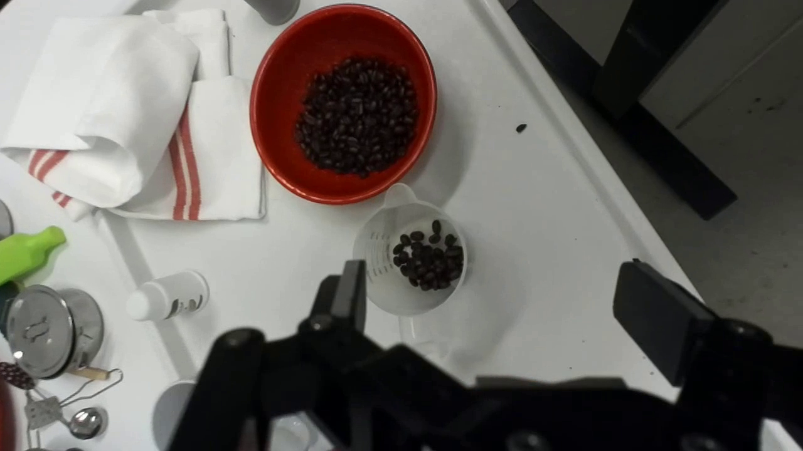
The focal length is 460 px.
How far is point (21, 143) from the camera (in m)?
0.452
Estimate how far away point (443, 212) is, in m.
0.396
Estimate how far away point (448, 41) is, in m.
0.406
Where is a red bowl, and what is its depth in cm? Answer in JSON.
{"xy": [341, 32], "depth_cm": 40.1}
